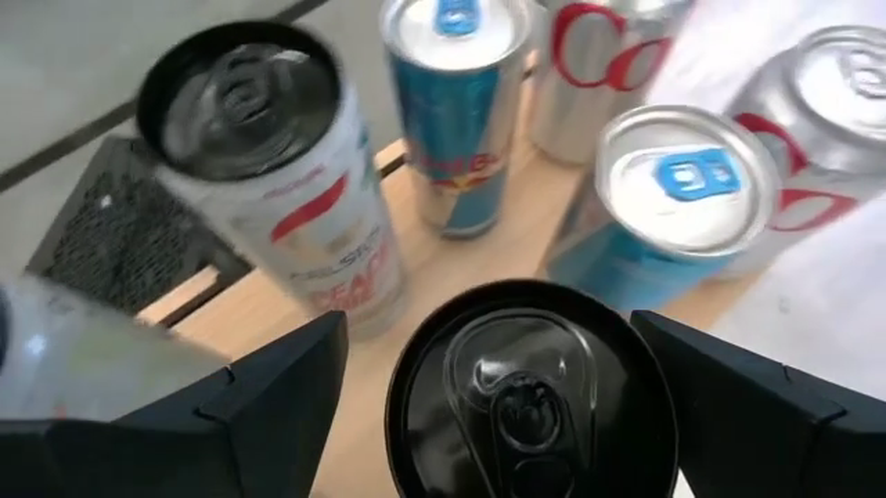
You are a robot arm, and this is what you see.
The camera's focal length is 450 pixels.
Compute the lateral displacement of the canned beverage located at (672, 208) from the center of the fingertips.
5.2cm right

Compute the lateral displacement of the silver Coke can located at (810, 103) from the center of the fingertips.
11.3cm right

Compute the lateral displacement of the black-topped aluminium can located at (254, 129) from the center of the fingertips.
5.9cm left

how far is the black-topped aluminium can located at (254, 129) in front of gripper along the direction its pointing
2.0cm

